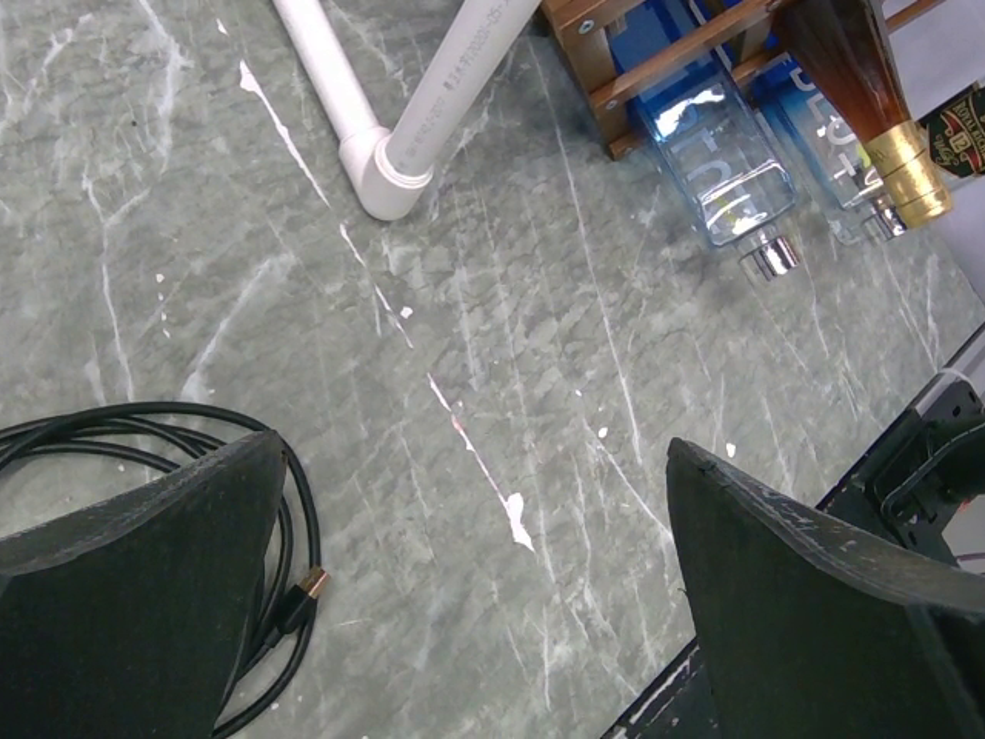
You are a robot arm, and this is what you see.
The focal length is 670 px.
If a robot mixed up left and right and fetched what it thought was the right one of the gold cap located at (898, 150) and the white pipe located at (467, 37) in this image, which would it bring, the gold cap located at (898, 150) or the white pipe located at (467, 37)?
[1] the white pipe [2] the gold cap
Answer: 1
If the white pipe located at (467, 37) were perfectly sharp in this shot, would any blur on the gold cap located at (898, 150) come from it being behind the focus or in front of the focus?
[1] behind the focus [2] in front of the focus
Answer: 1
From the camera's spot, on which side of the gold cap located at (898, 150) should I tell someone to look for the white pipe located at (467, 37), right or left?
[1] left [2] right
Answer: 1
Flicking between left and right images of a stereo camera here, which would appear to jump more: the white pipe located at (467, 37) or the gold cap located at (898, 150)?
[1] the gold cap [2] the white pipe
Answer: 2
